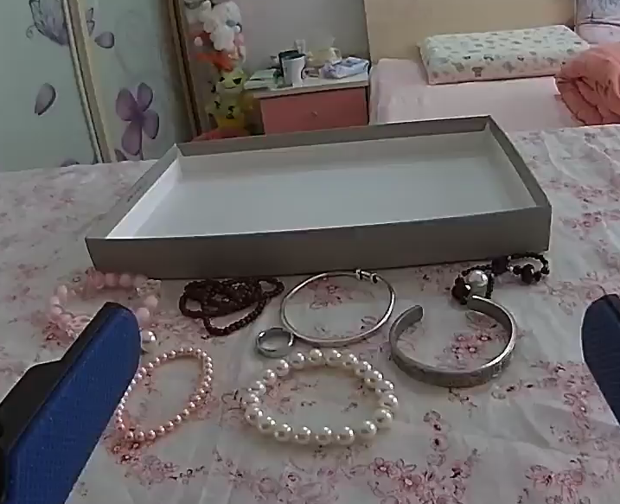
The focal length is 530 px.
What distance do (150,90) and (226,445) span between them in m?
2.044

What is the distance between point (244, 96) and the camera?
2.189 m

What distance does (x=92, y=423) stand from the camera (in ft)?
0.291

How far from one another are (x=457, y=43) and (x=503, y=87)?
0.372 m

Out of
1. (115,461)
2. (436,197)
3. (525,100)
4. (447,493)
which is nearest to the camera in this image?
(447,493)

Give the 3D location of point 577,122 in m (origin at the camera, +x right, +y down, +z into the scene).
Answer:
(0.749, -0.344, 1.333)

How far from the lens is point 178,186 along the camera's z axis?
0.521m

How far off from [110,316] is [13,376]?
9.89 inches

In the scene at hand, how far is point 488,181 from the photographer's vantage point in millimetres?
433

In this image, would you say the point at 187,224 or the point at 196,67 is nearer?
the point at 187,224

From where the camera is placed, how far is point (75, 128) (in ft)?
5.105

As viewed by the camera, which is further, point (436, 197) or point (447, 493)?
point (436, 197)

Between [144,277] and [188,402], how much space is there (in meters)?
0.126

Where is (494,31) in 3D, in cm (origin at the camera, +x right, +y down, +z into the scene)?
(78.6, -92.8, 204.4)

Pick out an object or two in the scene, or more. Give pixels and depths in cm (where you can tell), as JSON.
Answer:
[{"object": "black beaded bracelet", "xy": [486, 274]}, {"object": "shallow grey tray", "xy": [320, 250], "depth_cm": 34.1}, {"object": "white pearl bracelet", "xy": [320, 396]}, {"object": "pink pearl bracelet", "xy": [166, 392]}, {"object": "pink bead necklace", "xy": [103, 283]}, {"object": "small silver ring", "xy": [275, 340]}]

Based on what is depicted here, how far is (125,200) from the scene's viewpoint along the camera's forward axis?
432 mm

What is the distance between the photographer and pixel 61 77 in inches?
57.92

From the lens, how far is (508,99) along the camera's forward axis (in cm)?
155.3
